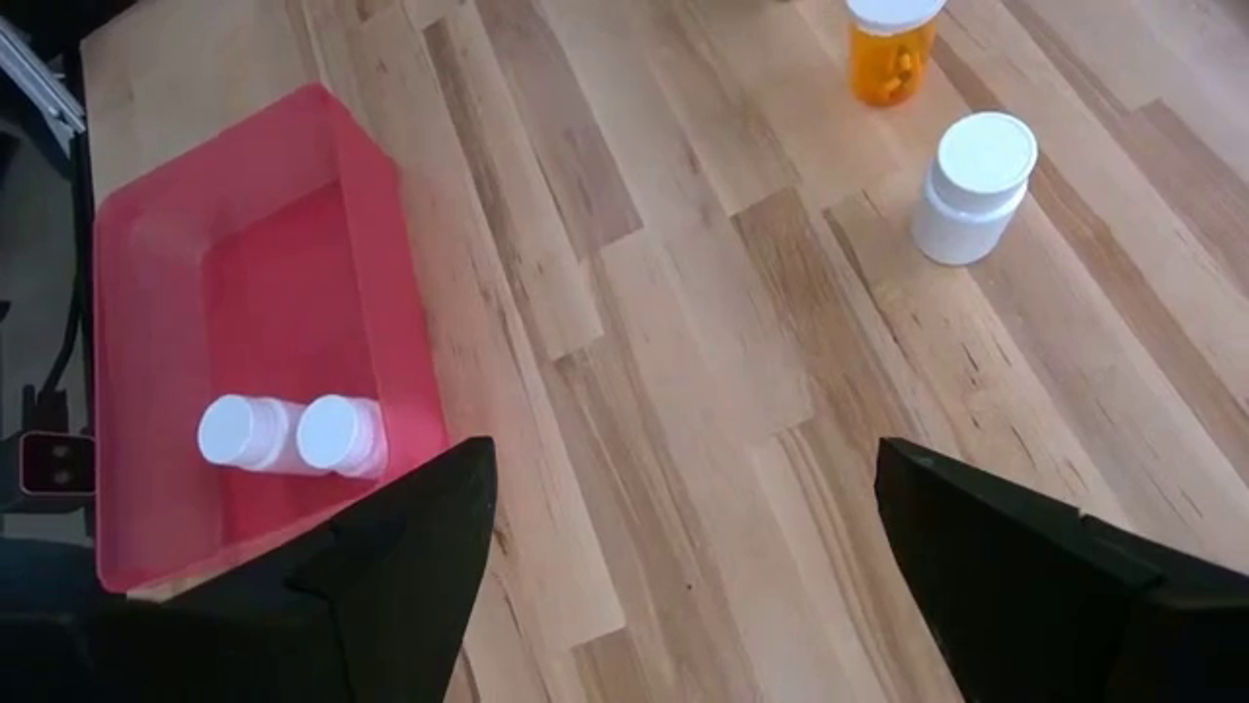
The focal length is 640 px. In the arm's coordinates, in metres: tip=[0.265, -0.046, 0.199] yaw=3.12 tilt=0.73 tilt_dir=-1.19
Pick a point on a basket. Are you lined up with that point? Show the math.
Basket: pixel (233, 372)
Going straight down, the gripper lands at: (805, 518)
Offset right in the picture ~ -0.367 m
Offset up in the picture ~ 0.099 m
Picture right, in the arm's axes = (cos(yaw), sin(yaw)) = (cos(3.12), sin(3.12)) = (-1.000, 0.022)
Picture up, in the arm's axes = (-sin(yaw), cos(yaw)) = (-0.022, -1.000)
Move = offset right * picture right + offset up * picture up = -0.367 * (-1.000, 0.022) + 0.099 * (-0.022, -1.000) = (0.365, -0.107) m
Target = tip + move = (0.265, -0.046) + (0.365, -0.107) = (0.630, -0.153) m
Length of the move = sqrt(0.365**2 + (-0.107)**2) = 0.380 m
Lined up (within 0.02 m)? 0.380 >= 0.02, so no
